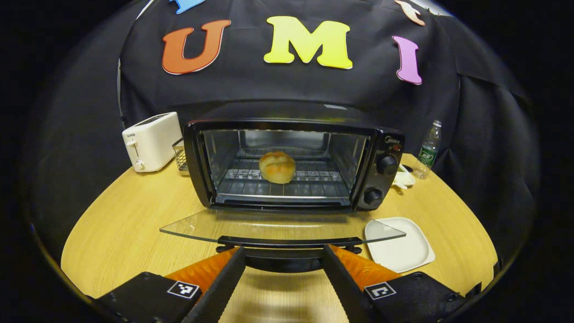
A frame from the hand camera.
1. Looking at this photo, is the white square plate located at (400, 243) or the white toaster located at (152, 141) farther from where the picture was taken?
The white toaster
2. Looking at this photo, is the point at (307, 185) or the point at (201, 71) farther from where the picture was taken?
The point at (201, 71)
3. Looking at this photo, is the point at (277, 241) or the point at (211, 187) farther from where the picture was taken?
The point at (211, 187)
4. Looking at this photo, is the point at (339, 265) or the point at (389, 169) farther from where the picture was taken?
The point at (389, 169)
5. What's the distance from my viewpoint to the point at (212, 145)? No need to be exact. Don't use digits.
Twenty-six centimetres
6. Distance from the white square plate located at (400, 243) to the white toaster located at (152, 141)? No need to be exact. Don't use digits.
Sixty-one centimetres
